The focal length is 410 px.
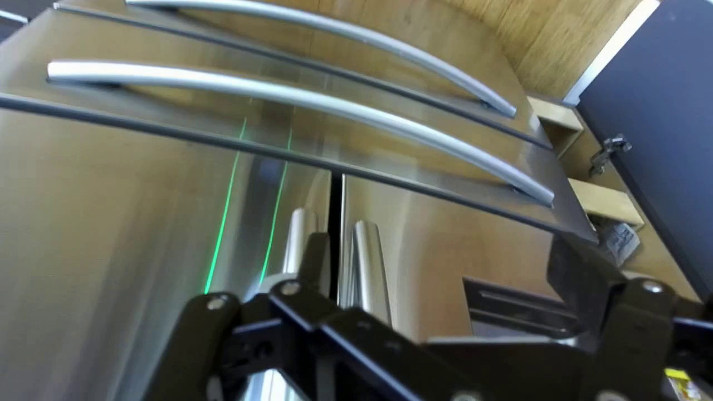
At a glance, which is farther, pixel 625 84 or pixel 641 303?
pixel 625 84

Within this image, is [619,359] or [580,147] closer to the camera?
[619,359]

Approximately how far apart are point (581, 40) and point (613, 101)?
0.248 metres

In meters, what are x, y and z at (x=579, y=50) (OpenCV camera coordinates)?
(0.716, -0.495, 1.331)

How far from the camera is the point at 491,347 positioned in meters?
0.095

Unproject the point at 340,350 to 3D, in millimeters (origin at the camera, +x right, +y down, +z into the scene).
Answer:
(-4, 32, 88)

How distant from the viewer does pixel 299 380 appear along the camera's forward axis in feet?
0.362

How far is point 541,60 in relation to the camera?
1358 millimetres

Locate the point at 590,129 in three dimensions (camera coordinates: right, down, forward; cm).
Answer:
(70.8, -22.4, 125.5)

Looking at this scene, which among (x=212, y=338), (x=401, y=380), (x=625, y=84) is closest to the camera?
(x=401, y=380)

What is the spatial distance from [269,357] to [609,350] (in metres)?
0.084

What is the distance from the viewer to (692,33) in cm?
102.9

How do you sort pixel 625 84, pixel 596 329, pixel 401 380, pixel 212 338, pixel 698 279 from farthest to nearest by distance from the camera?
1. pixel 625 84
2. pixel 698 279
3. pixel 596 329
4. pixel 212 338
5. pixel 401 380

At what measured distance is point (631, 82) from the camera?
3.819 ft

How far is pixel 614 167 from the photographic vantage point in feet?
3.674

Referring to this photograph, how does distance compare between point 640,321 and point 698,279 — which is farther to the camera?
point 698,279

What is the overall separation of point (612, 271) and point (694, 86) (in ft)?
3.789

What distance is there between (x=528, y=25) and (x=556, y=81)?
24.1 centimetres

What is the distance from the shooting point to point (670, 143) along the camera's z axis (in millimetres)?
993

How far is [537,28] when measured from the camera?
1.286 meters

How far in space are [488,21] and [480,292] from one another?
106.5 cm

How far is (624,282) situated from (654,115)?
118.5 cm

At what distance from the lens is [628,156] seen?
1.097m
